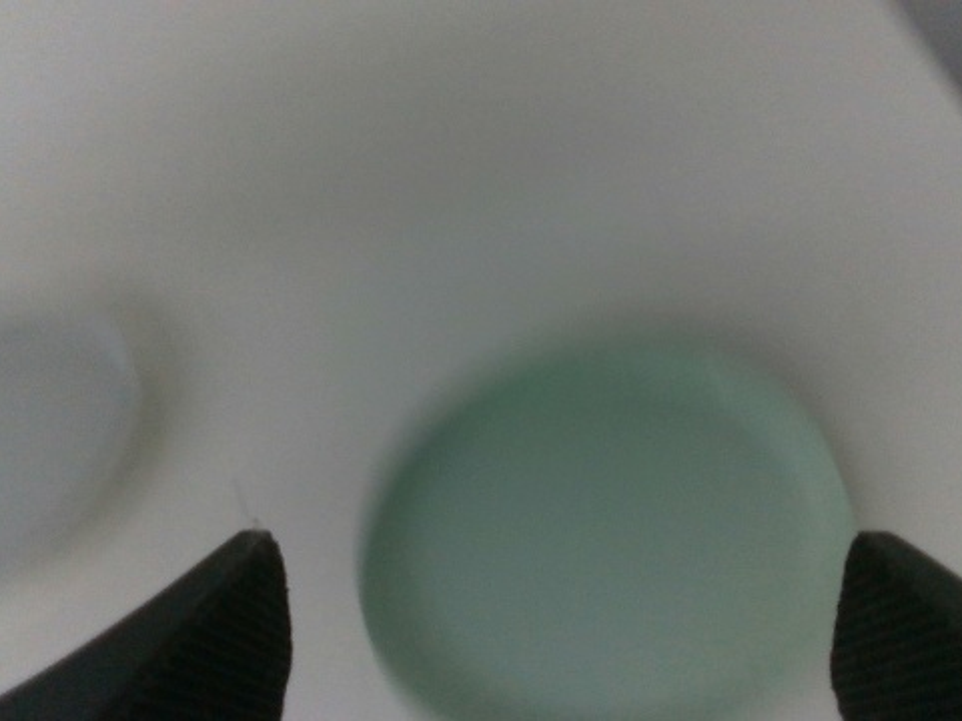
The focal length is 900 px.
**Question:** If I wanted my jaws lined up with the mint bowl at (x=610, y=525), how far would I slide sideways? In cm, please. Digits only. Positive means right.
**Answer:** +3.4

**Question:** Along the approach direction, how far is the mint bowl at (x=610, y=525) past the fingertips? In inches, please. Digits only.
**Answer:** 8.5

